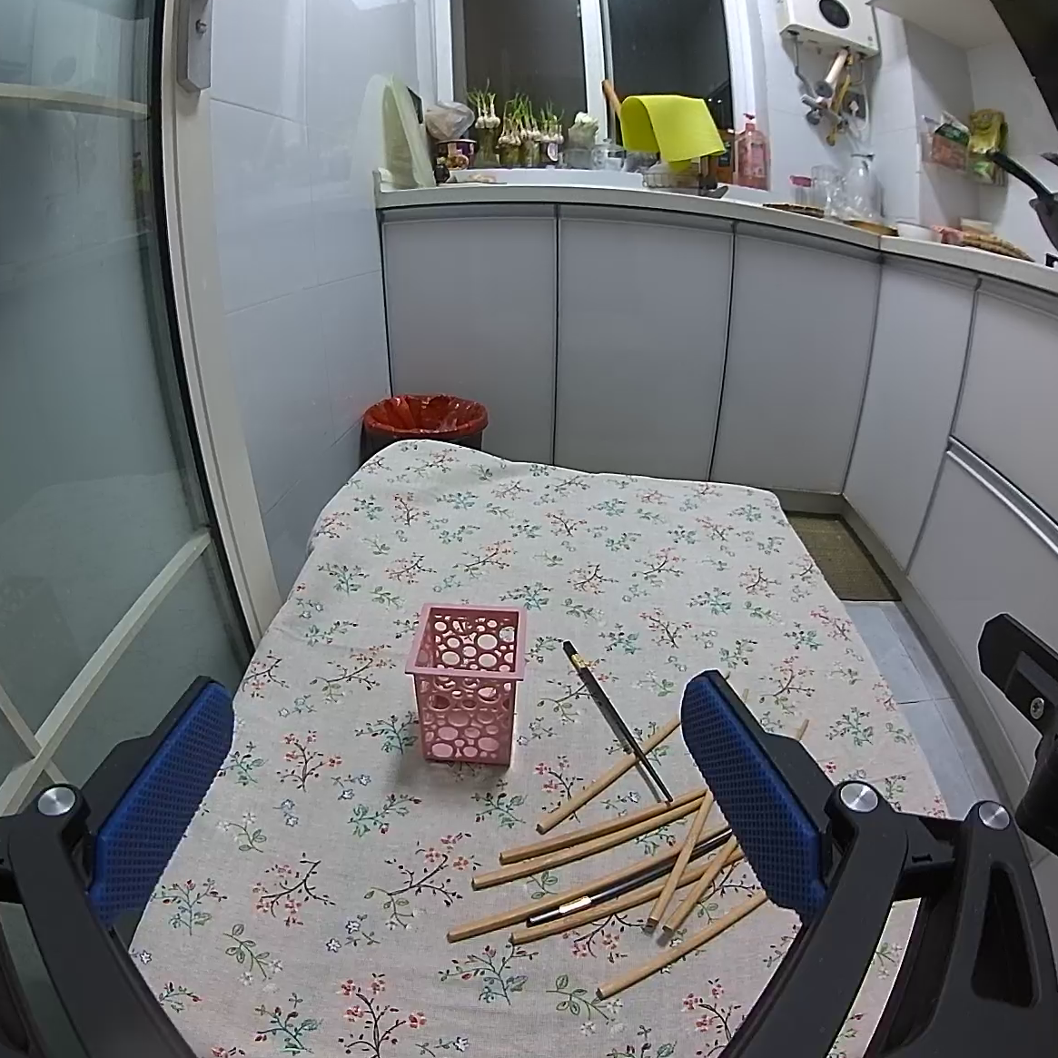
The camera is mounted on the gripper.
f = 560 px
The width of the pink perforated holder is 68 mm.
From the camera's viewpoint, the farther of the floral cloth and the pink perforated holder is the pink perforated holder.
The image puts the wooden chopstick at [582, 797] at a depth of 358 mm.
